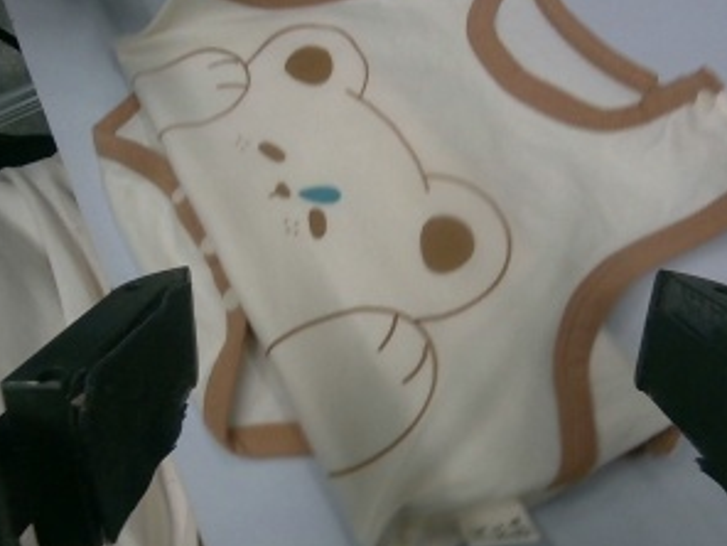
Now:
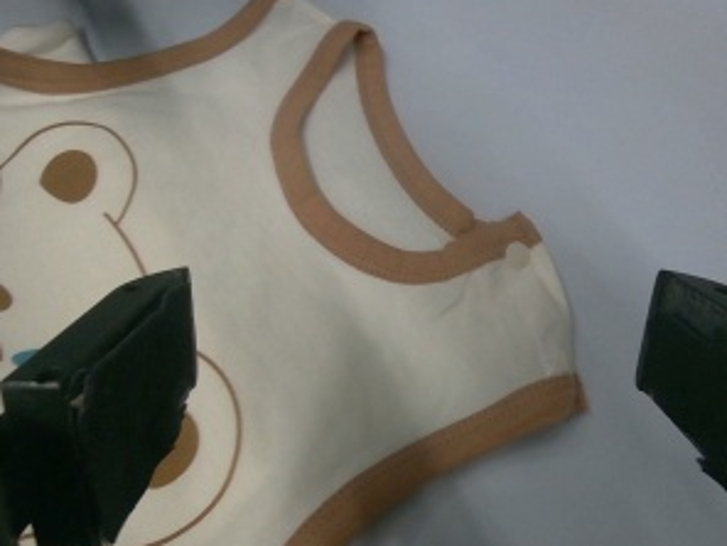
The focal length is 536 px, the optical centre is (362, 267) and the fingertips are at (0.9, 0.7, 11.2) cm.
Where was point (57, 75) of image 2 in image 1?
out of view
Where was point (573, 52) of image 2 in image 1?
out of view
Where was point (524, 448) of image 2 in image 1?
out of view
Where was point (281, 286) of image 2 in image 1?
[506, 137]
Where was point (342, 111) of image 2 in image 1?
[524, 13]
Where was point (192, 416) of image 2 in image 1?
[465, 223]
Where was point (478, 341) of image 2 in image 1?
[684, 164]
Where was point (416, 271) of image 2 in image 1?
[617, 122]
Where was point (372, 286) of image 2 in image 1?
[581, 135]
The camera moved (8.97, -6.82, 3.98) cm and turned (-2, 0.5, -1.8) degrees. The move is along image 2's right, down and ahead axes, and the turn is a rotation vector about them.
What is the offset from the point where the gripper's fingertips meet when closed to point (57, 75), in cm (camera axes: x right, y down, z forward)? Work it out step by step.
In image 1: out of view, so can't triangulate
Depth by eye ≈ 22.4 cm
Right of the camera ≈ -12.9 cm
Down from the camera ≈ -8.1 cm
From the fingertips = (right, down, depth) - fingertips = (-12.9, -8.1, 22.4) - (0.9, 0.7, 11.2) = (-13.8, -8.8, 11.2) cm
Between the fingers? no
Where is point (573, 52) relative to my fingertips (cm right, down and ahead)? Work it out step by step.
In image 1: out of view, so can't triangulate
Depth by eye ≈ 22.3 cm
Right of the camera = (x - centre x) * depth / focal length = (573 - 362) * 22.3 / 536 = 8.8 cm
Down from the camera = (y - centre y) * depth / focal length = (52 - 267) * 22.3 / 536 = -8.9 cm
From the fingertips = (right, down, depth) - fingertips = (8.8, -8.9, 22.3) - (0.9, 0.7, 11.2) = (7.9, -9.6, 11.1) cm
Between the fingers? no
